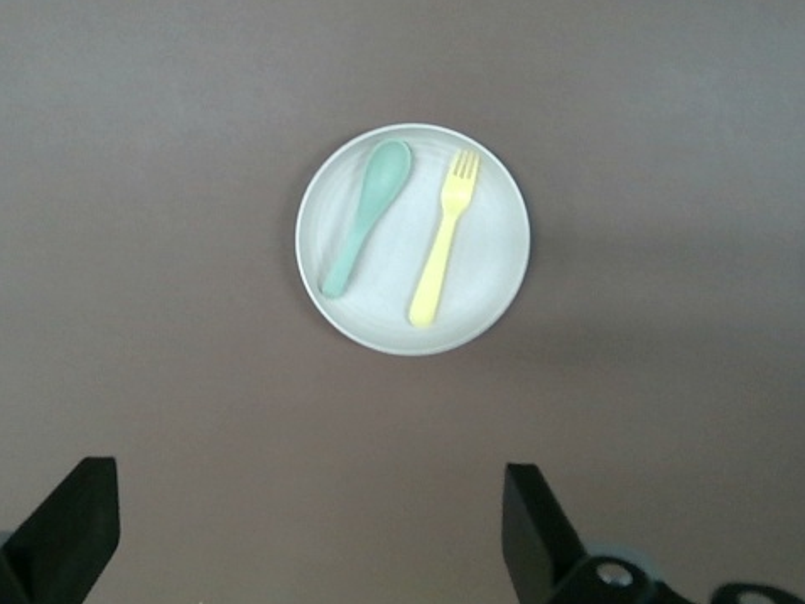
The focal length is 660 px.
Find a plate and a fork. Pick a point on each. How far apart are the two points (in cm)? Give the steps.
Plate: at (491, 245), depth: about 57.7 cm
Fork: at (458, 186), depth: about 56.7 cm
Difference across the image: about 6.0 cm
Depth difference = 57.7 - 56.7 = 1.0 cm
Total distance = sqrt(difference across the image^2 + depth difference^2) = sqrt(6.0^2 + 1.0^2) = 6.1 cm
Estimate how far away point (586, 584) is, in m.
0.103
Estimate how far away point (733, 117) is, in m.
0.561
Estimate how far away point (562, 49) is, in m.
0.556
